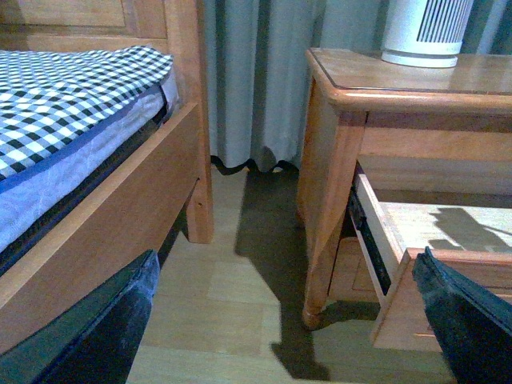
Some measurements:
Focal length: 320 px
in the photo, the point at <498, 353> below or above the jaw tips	Below.
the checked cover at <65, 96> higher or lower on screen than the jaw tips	Higher.
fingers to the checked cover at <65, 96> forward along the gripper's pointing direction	0.259 m.
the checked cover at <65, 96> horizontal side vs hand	Left.
